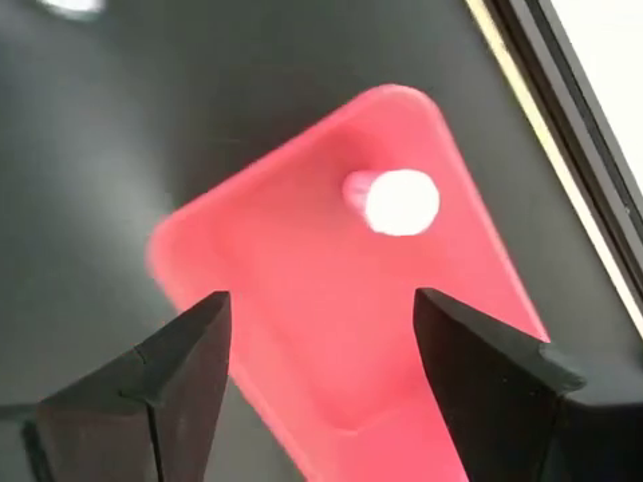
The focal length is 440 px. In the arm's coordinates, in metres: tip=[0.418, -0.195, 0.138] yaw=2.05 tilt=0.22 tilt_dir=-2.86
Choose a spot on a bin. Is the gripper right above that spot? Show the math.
Bin: pixel (265, 308)
Spot straight below the gripper: (300, 237)
Offset right in the image ≈ -0.019 m
Offset up in the image ≈ -0.041 m
Image right, in the arm's axes = (cos(yaw), sin(yaw)) = (cos(2.05), sin(2.05)) = (-0.461, 0.887)
Image up, in the arm's axes = (-sin(yaw), cos(yaw)) = (-0.887, -0.461)
Move = offset right * image right + offset up * image up = -0.019 * (-0.461, 0.887) + (-0.041) * (-0.887, -0.461) = (0.045, 0.002) m
New position = tip + move = (0.418, -0.195) + (0.045, 0.002) = (0.463, -0.193) m
Length of the move = sqrt(0.045^2 + 0.002^2) = 0.045 m
Lined up (within 0.02 m)? 0.045 >= 0.02, so no
